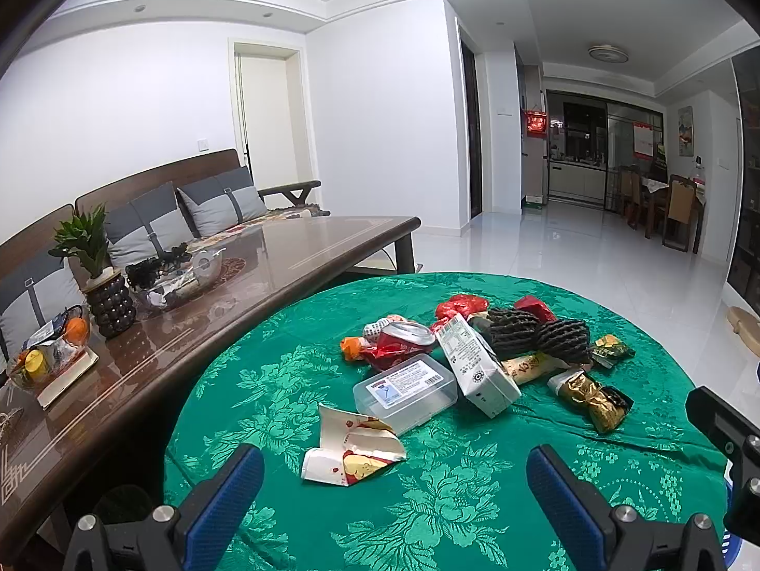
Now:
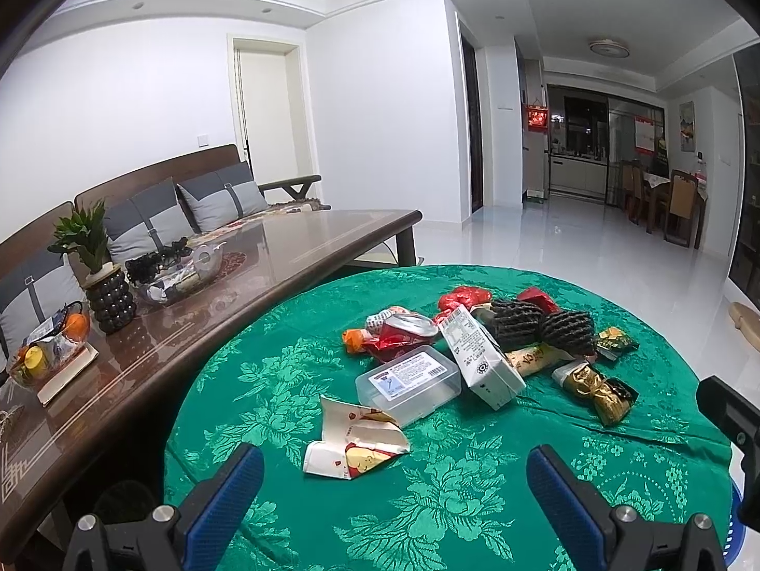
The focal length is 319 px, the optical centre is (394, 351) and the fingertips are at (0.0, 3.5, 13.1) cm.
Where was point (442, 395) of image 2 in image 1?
[438, 403]
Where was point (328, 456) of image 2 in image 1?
[326, 463]
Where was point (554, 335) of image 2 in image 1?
[550, 344]
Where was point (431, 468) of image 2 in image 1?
[427, 476]
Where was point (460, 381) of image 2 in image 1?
[456, 389]
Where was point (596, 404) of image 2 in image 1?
[591, 412]
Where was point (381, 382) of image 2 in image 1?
[378, 390]
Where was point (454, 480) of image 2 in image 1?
[449, 488]
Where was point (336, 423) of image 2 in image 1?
[334, 430]
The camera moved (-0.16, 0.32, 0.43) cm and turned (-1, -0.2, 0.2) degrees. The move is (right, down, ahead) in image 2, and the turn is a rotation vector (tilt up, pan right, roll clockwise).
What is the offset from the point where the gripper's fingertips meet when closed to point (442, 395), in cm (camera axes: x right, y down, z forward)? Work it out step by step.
Same point in image 1: (438, 403)
Lens distortion: small
Without the rotation = (438, 403) rotated by (1, 0.2, -0.2) degrees = (439, 397)
Shift in x = 439 - 442 = -3 px, too small to triangulate
Estimated depth ~ 29.7 cm
Right of the camera ~ 4.6 cm
Down from the camera ~ 4.2 cm
From the fingertips = (right, down, depth) - fingertips = (4.6, 4.2, 29.7) - (0.0, 3.5, 13.1) = (4.6, 0.7, 16.6) cm
Between the fingers? no
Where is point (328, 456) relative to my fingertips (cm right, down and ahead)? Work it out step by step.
Same point in image 1: (326, 463)
Lens distortion: small
Without the rotation = (326, 463) rotated by (1, 0.2, -0.2) degrees = (328, 457)
Shift in y = 457 - 456 = 1 px, too small to triangulate
Estimated depth ~ 25.0 cm
Right of the camera ~ -5.4 cm
Down from the camera ~ 8.7 cm
From the fingertips = (right, down, depth) - fingertips = (-5.4, 8.7, 25.0) - (0.0, 3.5, 13.1) = (-5.4, 5.2, 11.9) cm
Between the fingers? no
